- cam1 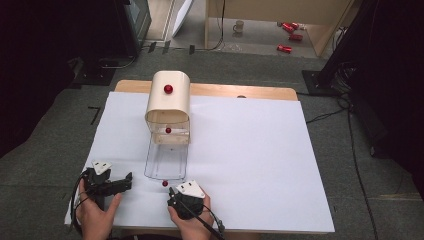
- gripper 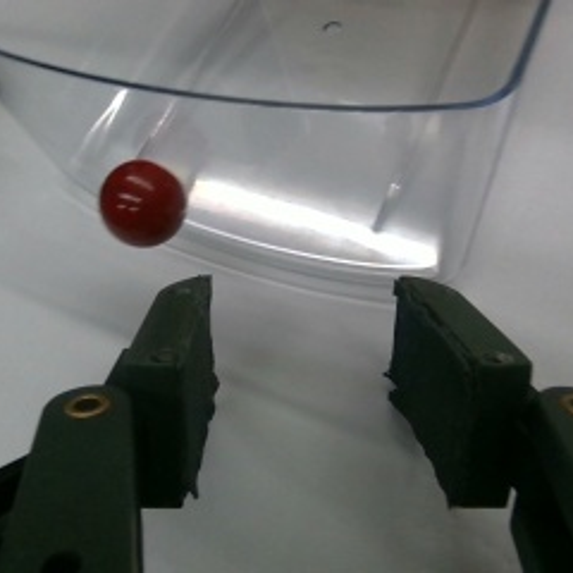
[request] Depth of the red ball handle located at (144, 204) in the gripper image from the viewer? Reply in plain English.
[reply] Depth: 9.5 centimeters.
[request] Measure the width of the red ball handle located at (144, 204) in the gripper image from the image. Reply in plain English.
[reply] 1.6 centimeters or so.
